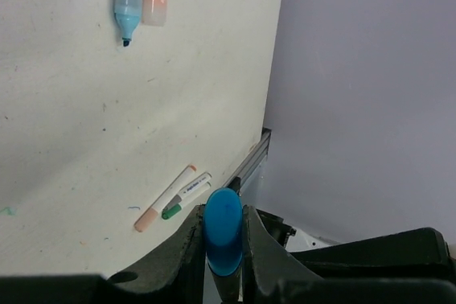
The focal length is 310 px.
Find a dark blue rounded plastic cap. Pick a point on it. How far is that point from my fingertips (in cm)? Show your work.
Where the fingertips would meet: at (229, 205), depth ≈ 14.8 cm
Dark blue rounded plastic cap: at (223, 209), depth ≈ 12.6 cm
Ahead = object depth − fingertip depth = 12.6 − 14.8 = -2.2 cm
Right of the fingertips ≈ -0.1 cm
Down from the fingertips ≈ -0.2 cm
Straight-line distance = √(ahead² + right² + down²) = √((-2.2)² + (-0.1)² + (-0.2)²) = 2.2 cm
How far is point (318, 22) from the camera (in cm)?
64.0
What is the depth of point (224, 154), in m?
0.574
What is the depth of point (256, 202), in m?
0.914
